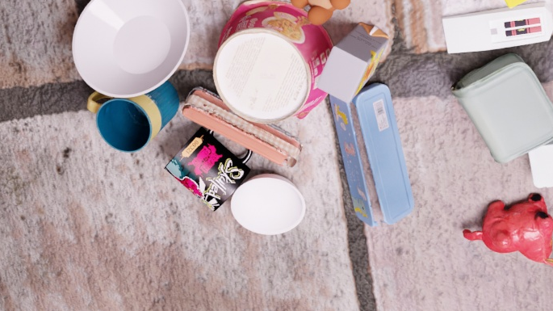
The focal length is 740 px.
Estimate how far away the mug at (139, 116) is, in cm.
107.8
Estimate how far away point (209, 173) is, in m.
1.061
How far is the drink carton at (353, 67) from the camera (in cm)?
98.0
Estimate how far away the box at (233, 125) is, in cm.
108.3
